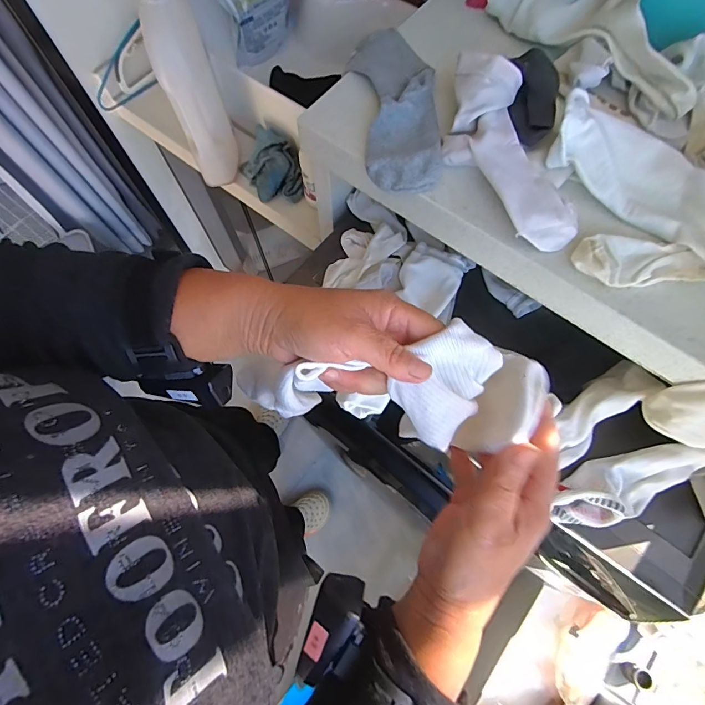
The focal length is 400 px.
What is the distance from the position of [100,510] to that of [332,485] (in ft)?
3.601

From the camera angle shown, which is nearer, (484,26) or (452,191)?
(452,191)

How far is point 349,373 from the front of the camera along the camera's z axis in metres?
0.265

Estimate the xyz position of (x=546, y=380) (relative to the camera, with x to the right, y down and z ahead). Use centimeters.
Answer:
(12.6, 1.8, 26.2)

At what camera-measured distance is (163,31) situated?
489mm

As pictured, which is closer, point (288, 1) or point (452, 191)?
point (452, 191)

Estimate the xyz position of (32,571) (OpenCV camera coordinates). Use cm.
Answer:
(-13.0, 8.9, 16.4)

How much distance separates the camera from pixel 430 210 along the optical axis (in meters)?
0.415

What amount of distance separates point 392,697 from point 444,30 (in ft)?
2.194

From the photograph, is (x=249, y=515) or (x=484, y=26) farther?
(x=484, y=26)

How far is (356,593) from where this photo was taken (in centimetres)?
27.4

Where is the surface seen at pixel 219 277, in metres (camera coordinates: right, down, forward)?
(-0.089, -0.050, 0.270)

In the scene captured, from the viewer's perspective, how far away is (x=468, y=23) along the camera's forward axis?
500mm

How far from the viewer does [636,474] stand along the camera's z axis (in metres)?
0.429

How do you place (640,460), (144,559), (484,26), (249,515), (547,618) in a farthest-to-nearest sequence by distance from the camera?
(547,618), (484,26), (640,460), (249,515), (144,559)

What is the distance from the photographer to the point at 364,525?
117.7 cm

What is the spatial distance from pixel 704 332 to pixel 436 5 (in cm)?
48.2

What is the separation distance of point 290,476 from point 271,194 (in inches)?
34.10

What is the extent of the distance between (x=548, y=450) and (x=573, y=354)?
0.267m

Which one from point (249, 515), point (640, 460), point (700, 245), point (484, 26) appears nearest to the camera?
point (249, 515)

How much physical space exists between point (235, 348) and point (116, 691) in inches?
7.17

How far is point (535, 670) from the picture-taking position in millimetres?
692

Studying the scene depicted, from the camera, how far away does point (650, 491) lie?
428 millimetres
